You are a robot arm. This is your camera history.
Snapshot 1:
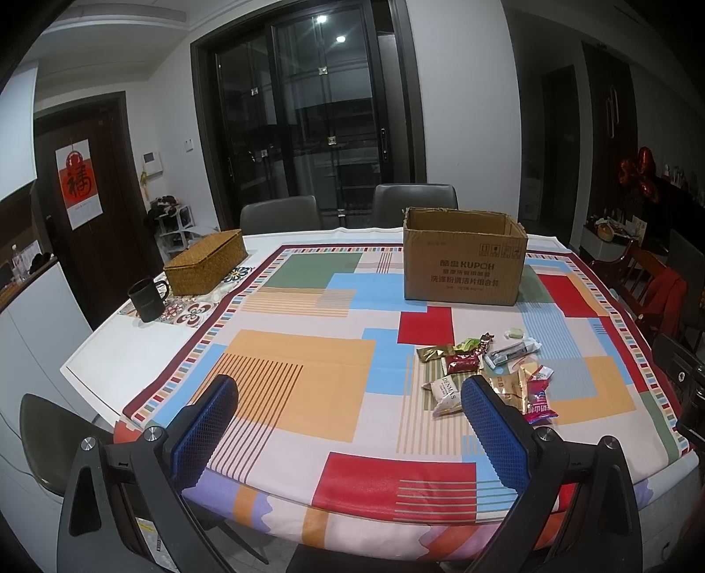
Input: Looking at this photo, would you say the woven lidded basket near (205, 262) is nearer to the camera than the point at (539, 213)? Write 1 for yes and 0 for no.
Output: 1
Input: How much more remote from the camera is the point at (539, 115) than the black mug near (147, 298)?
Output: 165.4 centimetres
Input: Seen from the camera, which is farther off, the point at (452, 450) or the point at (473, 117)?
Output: the point at (473, 117)
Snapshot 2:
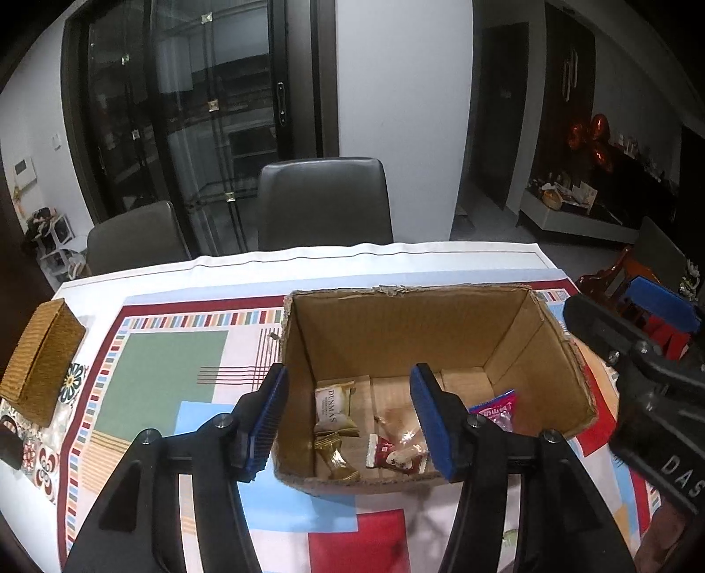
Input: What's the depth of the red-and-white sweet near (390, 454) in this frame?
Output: 23.1 centimetres
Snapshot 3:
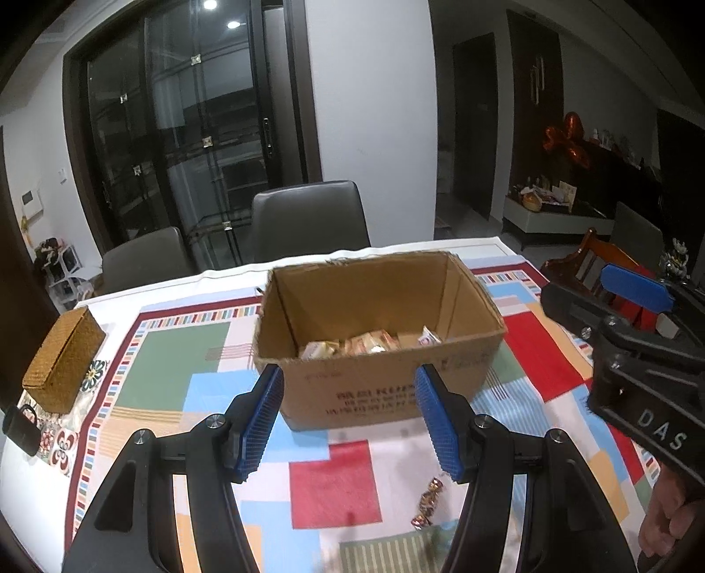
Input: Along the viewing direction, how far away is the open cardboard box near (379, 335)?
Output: 36.9 centimetres
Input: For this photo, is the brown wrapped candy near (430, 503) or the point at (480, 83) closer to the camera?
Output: the brown wrapped candy near (430, 503)
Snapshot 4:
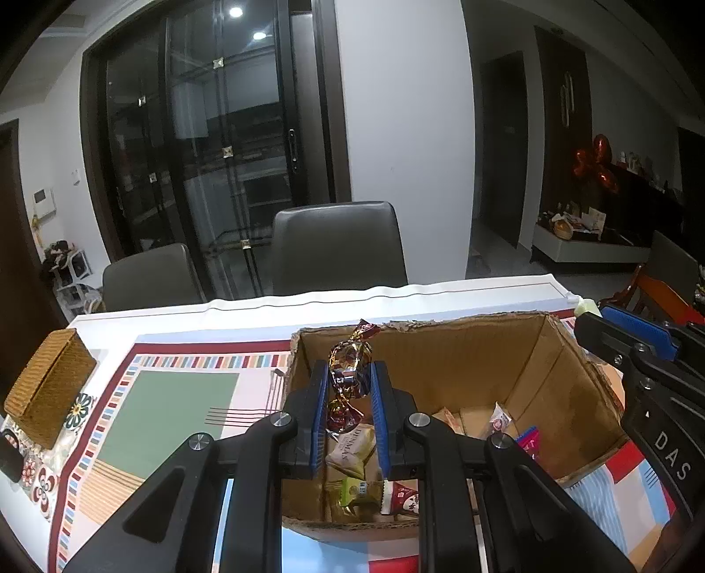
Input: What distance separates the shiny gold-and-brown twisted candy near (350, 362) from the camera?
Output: 11.5 centimetres
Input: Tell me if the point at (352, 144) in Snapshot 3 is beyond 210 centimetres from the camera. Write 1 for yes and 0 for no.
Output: 0
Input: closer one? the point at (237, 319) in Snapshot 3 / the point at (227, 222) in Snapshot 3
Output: the point at (237, 319) in Snapshot 3
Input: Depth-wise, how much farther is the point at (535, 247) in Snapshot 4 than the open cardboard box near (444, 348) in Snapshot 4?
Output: 178.0 centimetres
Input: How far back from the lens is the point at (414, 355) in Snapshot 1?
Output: 40.3 centimetres
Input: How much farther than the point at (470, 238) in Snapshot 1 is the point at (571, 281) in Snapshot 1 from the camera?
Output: 9.5 centimetres
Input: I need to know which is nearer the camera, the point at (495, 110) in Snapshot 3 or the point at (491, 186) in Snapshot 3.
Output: the point at (495, 110) in Snapshot 3
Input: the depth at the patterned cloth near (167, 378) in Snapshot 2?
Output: 31.6 centimetres
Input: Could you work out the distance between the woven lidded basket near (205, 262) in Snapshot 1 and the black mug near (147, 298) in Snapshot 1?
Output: 18.5 centimetres
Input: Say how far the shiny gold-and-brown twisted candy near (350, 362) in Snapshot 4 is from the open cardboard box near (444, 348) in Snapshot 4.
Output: 13.1 centimetres
